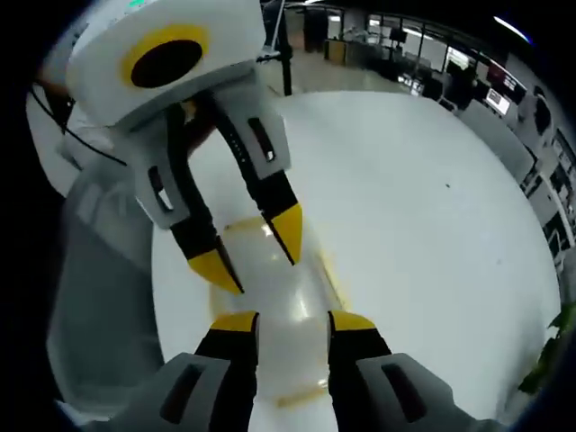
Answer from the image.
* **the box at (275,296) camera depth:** 22.3 cm.
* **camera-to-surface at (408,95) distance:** 61.5 cm.
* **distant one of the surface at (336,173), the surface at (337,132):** The surface at (337,132).
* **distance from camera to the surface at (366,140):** 38.3 cm.
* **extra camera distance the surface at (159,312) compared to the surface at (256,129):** 11.5 cm.
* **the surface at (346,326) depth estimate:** 8.4 cm.
